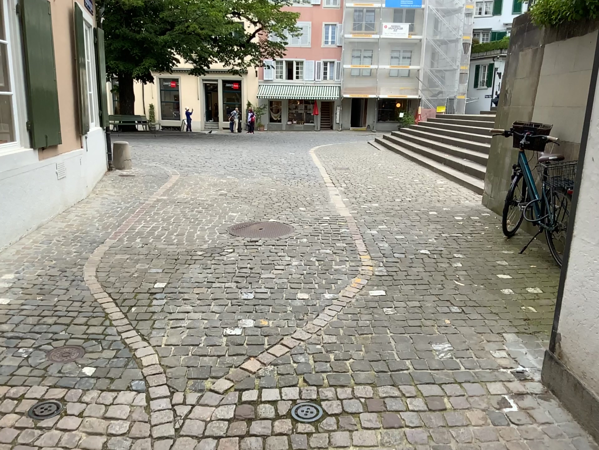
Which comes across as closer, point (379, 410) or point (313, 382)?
point (379, 410)

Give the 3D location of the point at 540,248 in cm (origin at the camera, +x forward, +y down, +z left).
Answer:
(472, 22, -233)

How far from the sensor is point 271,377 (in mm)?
2598

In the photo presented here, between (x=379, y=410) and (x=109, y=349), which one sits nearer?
(x=379, y=410)

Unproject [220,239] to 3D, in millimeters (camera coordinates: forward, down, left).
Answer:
(4957, 137, 742)

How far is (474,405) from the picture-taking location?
2.31 metres

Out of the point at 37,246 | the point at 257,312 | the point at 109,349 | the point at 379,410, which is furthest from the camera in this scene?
the point at 37,246

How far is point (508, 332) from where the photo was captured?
3.01m

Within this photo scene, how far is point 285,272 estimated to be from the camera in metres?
4.14

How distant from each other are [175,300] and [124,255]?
115 centimetres

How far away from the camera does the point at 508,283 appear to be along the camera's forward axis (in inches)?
151

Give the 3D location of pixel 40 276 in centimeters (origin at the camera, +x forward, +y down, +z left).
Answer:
(386, 40, 197)

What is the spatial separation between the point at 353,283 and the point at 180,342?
4.93ft

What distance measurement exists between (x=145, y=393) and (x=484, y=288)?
2.55m

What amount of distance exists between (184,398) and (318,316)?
1.16 meters

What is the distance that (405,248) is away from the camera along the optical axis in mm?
4785

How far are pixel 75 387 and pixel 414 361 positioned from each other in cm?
175

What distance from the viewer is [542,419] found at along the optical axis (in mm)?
2207

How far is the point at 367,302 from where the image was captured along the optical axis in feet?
11.6

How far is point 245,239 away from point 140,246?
3.30 feet

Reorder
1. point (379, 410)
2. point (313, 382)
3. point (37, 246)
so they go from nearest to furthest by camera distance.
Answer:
point (379, 410) → point (313, 382) → point (37, 246)

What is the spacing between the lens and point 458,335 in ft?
9.83
